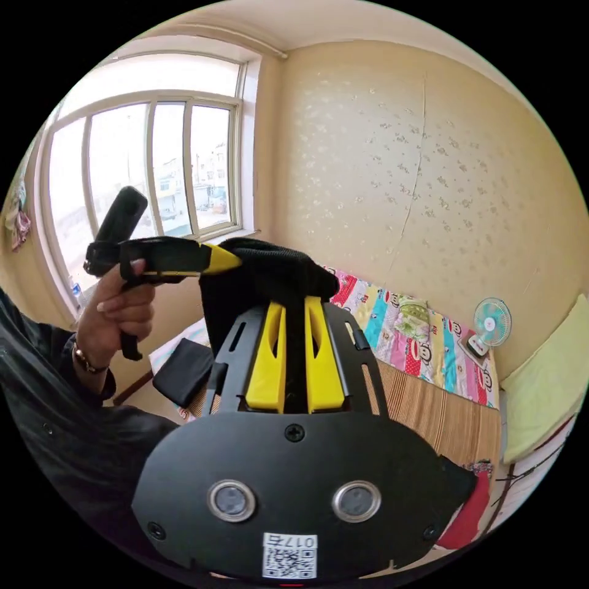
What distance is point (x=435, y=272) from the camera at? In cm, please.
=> 116.5 cm.
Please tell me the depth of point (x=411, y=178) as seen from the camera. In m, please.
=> 0.943 m.
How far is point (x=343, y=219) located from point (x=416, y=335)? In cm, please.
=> 116.8 cm.
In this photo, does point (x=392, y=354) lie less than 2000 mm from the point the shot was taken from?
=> Yes.
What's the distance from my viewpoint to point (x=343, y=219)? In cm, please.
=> 144.7 cm.
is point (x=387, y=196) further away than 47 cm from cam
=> Yes.
